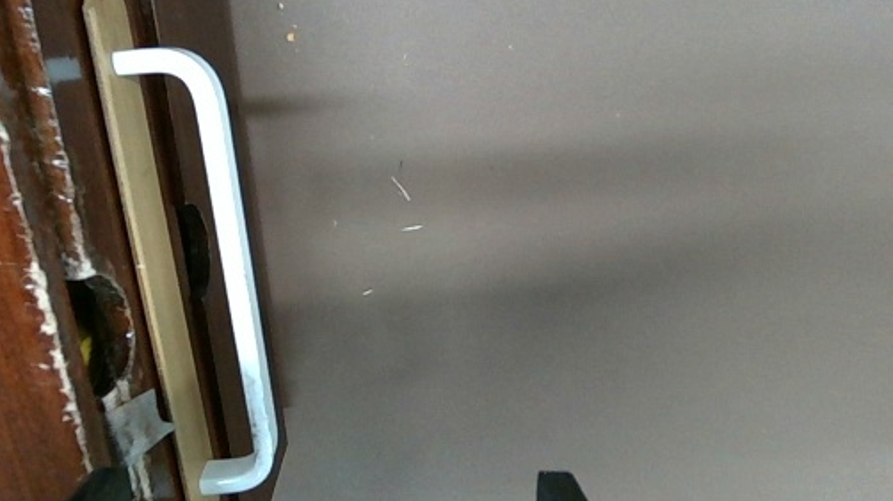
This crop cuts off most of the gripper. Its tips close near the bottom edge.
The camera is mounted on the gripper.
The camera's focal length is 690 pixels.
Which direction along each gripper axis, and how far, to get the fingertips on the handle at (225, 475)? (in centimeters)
5.0 centimeters to the left, 4.3 centimeters down and 9.9 centimeters forward.
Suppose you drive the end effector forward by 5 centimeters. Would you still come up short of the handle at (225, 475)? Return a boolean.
True
